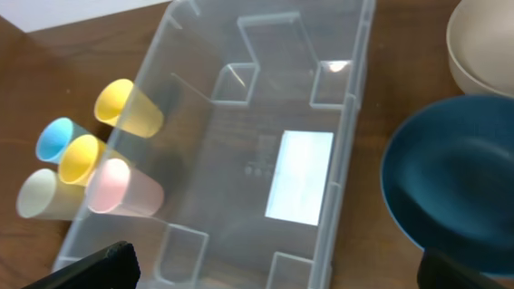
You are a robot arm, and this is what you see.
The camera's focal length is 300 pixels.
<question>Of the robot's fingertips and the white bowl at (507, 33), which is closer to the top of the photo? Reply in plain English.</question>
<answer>The white bowl at (507, 33) is nearer the top of the photo than the robot's fingertips.</answer>
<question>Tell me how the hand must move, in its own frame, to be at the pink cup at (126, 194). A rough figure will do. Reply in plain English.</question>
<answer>The TCP reaches the pink cup at (126, 194) after a tool-frame translation of 190 millimeters to the left, 122 millimeters down and 250 millimeters forward.</answer>
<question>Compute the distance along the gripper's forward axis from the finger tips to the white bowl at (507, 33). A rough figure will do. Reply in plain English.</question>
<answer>Measured along the approach axis, the fingertips are short of the white bowl at (507, 33) by 315 millimeters.</answer>
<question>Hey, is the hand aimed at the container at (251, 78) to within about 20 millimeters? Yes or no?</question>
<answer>No.</answer>
